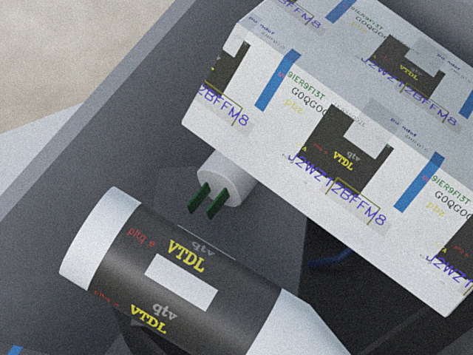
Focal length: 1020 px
Q1. Find out if the spot at pixel x=147, y=353 is farther than 100 centimeters from the camera
Yes or no?
A1. No

Q2. How far does the camera sit from the spot at pixel x=297, y=336?
A2. Roughly 44.8 centimeters

Q3. Which one's nearer, the spot at pixel x=194, y=248 or the spot at pixel x=4, y=296?
A3. The spot at pixel x=194, y=248

Q4. What's the camera's distance to the spot at pixel x=200, y=128?
A4. Roughly 48.6 centimeters

Q5. Does the spot at pixel x=330, y=7 fall at a range of less than 70 centimeters from the camera? Yes or no?
A5. Yes

Q6. Could you check if the spot at pixel x=363, y=104 is closer to the camera than 20 centimeters? Yes or no?
A6. No

